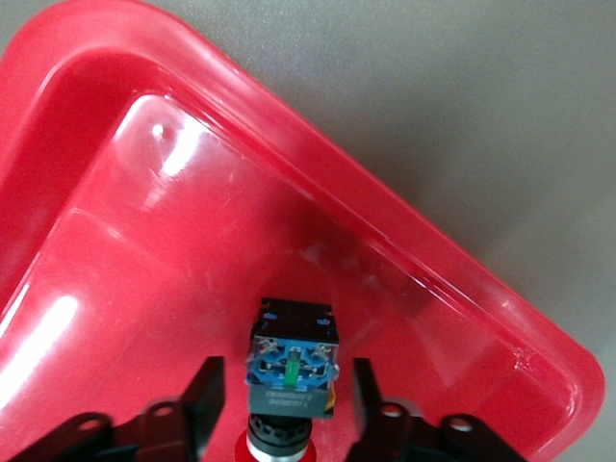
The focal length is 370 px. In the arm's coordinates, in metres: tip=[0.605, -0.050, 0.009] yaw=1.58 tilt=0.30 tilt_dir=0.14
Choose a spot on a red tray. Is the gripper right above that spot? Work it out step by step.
Red tray: at (169, 197)
Where the gripper would land: (287, 376)
Error right in the picture ≈ -0.043 m
Error up in the picture ≈ 0.078 m
Picture right, in the arm's axes = (cos(yaw), sin(yaw)) = (cos(1.58), sin(1.58)) = (-0.009, 1.000)
Picture up, in the arm's axes = (-sin(yaw), cos(yaw)) = (-1.000, -0.009)
Move = error right * picture right + error up * picture up = -0.043 * (-0.009, 1.000) + 0.078 * (-1.000, -0.009) = (-0.078, -0.044) m
Target = tip + move = (0.605, -0.050) + (-0.078, -0.044) = (0.527, -0.094) m
Length of the move = sqrt((-0.078)^2 + (-0.044)^2) = 0.090 m
Lined up (within 0.02 m)? 0.090 >= 0.02, so no
